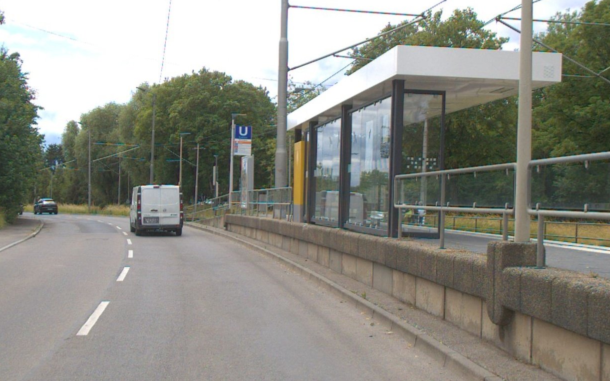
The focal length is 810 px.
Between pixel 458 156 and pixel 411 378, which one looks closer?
pixel 411 378

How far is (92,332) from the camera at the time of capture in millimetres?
9126

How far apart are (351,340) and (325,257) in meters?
8.24

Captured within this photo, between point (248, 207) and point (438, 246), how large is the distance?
64.0 ft

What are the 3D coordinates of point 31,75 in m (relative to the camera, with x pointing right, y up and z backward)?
(-16.68, 6.71, -48.25)

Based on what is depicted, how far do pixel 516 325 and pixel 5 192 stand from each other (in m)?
34.2

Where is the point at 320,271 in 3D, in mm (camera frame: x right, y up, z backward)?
(296, -1514, -15921)

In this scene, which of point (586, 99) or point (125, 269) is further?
point (586, 99)

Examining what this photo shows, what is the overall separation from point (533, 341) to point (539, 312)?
41 centimetres

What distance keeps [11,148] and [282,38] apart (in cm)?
1847

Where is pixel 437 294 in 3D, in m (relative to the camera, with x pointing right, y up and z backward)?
(1.58, -1.19, -9.78)

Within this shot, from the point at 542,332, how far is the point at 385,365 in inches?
57.4

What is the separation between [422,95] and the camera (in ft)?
41.0

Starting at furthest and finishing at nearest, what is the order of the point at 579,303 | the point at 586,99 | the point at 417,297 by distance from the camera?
the point at 586,99
the point at 417,297
the point at 579,303

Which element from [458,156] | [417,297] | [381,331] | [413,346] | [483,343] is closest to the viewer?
[483,343]

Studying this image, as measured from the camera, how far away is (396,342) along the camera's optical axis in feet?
28.6

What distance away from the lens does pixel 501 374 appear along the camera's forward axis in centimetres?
671

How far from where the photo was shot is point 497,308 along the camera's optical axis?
7633 mm

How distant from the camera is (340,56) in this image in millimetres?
25655

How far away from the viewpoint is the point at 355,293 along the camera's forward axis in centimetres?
1222

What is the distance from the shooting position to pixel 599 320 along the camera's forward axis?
19.0 feet

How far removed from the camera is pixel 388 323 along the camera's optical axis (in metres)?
9.96

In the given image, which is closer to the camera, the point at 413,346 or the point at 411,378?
the point at 411,378
